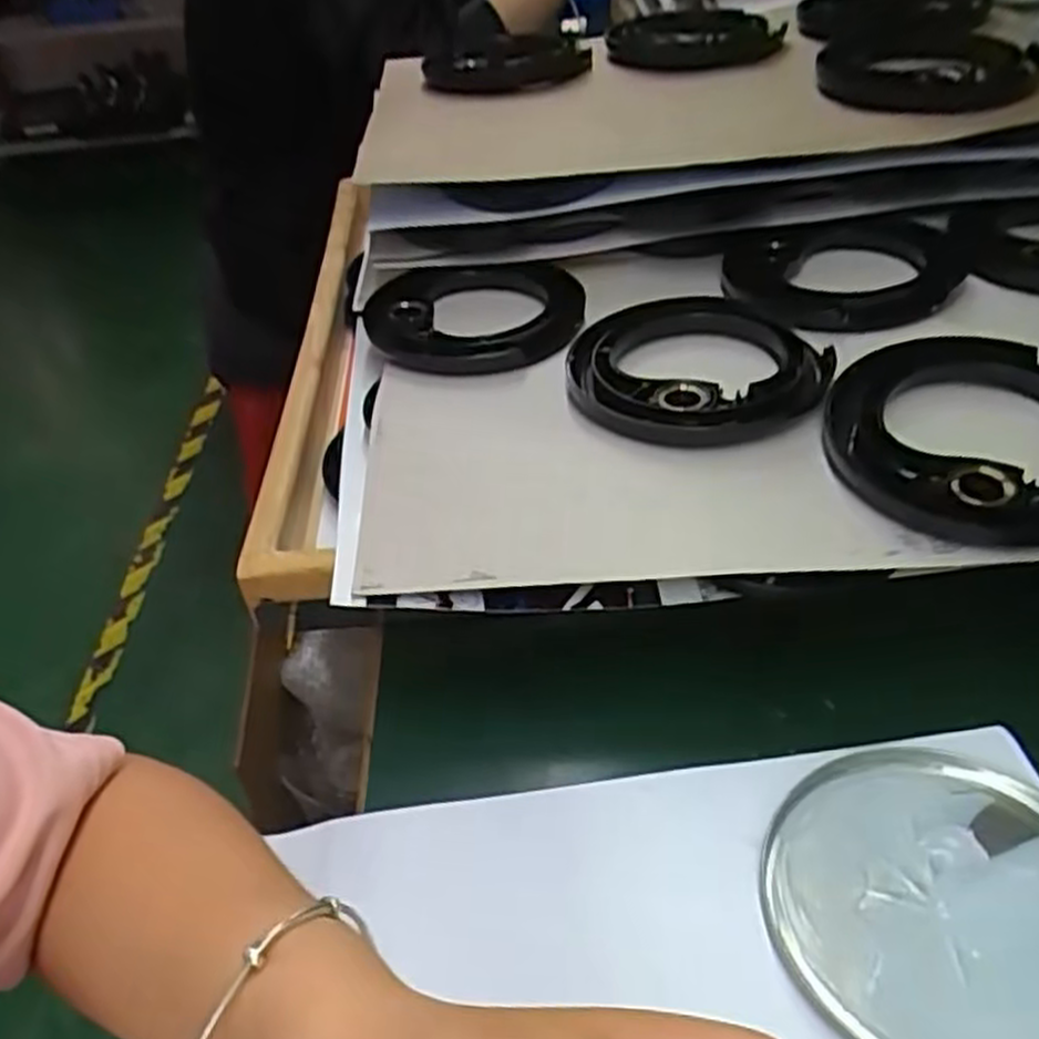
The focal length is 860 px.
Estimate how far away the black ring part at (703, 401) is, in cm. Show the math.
Edges: (566, 369), (836, 369)
Physical size ≈ 14.4 cm
Apparent size = 836 − 566 = 270 px
Depth = focal length × physical size ÷ apparent size = 860 × 14.4 ÷ 270 = 45.9 cm
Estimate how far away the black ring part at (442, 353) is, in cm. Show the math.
Edges: (362, 325), (584, 315)
Physical size ≈ 13.8 cm
Apparent size = √((584 − 362)² + (325 − 315)²) = 222 px
Depth = focal length × physical size ÷ apparent size = 860 × 13.8 ÷ 222 = 53.5 cm
